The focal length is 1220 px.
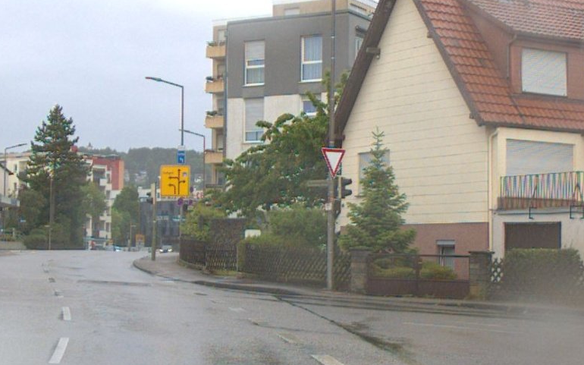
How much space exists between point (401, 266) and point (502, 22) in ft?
24.6

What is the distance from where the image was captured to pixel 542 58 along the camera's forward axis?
34711 millimetres

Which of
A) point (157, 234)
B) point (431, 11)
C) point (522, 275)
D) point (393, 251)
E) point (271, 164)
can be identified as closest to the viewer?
point (522, 275)

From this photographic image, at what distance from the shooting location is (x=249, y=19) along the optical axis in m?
64.8

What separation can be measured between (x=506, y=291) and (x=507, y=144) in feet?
17.2

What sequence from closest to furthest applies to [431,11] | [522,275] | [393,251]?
[522,275], [393,251], [431,11]

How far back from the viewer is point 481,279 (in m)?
28.9

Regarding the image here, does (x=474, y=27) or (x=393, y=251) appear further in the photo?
(x=474, y=27)

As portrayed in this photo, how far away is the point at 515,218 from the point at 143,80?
109ft

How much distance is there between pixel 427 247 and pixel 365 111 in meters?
5.15

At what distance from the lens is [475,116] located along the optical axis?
32.8 metres

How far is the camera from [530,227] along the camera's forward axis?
1252 inches

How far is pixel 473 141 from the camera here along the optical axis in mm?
33464

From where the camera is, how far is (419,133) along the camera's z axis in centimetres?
3569

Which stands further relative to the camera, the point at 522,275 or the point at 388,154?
the point at 388,154

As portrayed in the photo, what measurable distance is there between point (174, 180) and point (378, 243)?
31.4m

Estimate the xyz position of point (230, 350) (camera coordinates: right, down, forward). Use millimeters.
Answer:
(-761, 1989, 15135)

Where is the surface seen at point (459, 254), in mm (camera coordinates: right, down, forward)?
(4011, 1660, 29492)

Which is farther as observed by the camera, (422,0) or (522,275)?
(422,0)

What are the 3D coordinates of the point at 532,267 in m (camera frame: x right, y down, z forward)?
(5.54, 1.88, 28.41)

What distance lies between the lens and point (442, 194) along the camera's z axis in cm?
3465

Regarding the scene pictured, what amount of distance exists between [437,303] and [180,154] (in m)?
36.3

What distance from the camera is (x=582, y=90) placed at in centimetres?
3536
